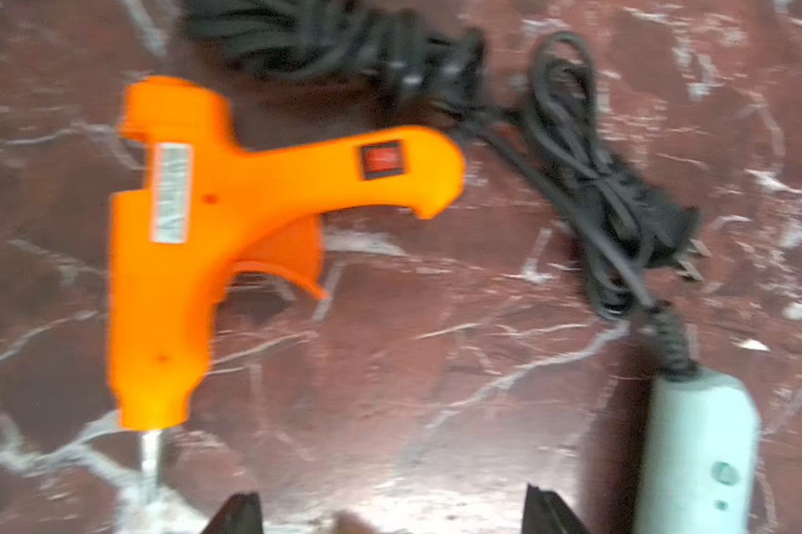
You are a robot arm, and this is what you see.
Operator: After spinning the image half a turn, is the orange glue gun @ (220, 216) on the left-hand side?
Robot: no
Operator: Would taping a card over the left half of the image leave the orange glue gun @ (220, 216) mostly uncovered?
Robot: no
